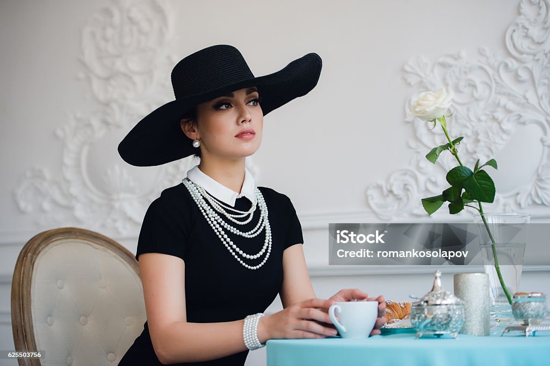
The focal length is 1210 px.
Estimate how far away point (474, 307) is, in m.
2.379
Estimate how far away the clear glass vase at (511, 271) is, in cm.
255.8
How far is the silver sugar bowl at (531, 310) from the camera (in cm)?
229.8
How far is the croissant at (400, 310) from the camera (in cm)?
269.6
